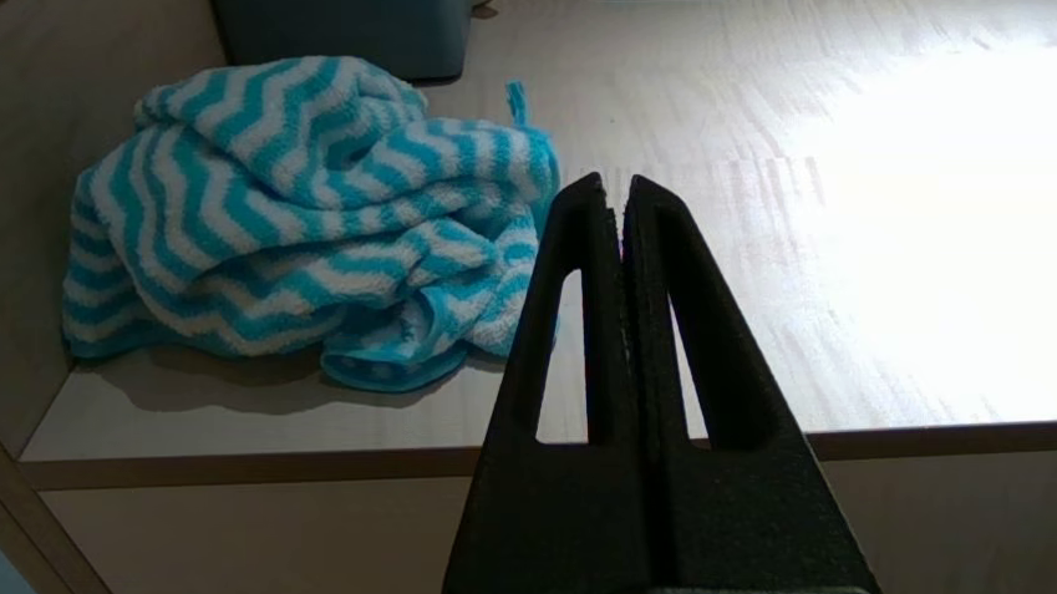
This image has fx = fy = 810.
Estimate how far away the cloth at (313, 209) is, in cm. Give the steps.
True size ≈ 12.4 cm
Opposite edges: (298, 348), (330, 57)
Apparent size = √((330 − 298)² + (348 − 57)²) = 293 px
Distance = focal length × true size ÷ apparent size = 810 × 12.4 ÷ 293 = 34.3 cm
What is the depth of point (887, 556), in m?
0.372
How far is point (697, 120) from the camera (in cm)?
51.6
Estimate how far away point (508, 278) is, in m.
0.357
